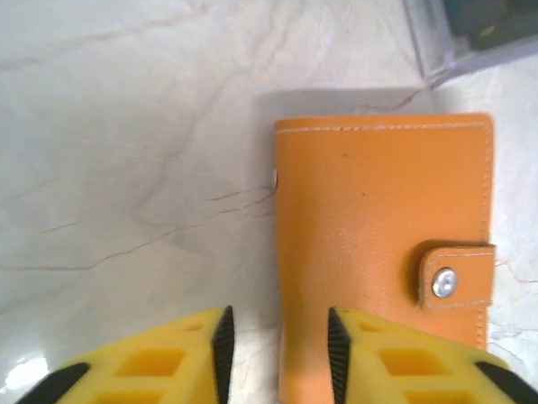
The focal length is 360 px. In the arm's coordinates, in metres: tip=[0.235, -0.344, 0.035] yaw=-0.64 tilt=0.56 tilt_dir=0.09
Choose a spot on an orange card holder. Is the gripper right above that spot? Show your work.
Orange card holder: pixel (383, 220)
Going straight down, the gripper lands at: (255, 301)
Offset right in the image ~ 0.034 m
Offset up in the image ~ 0.025 m
Image right, in the arm's axes = (cos(yaw), sin(yaw)) = (cos(-0.64), sin(-0.64)) = (0.802, -0.597)
Image up, in the arm's axes = (-sin(yaw), cos(yaw)) = (0.597, 0.802)
Move = offset right * image right + offset up * image up = 0.034 * (0.802, -0.597) + 0.025 * (0.597, 0.802) = (0.042, 0.000) m
Goal = tip + move = (0.235, -0.344) + (0.042, 0.000) = (0.277, -0.344) m
Distance to move = sqrt(0.042**2 + 0.000**2) = 0.042 m
Lined up (within 0.02 m)? 0.042 >= 0.02, so no
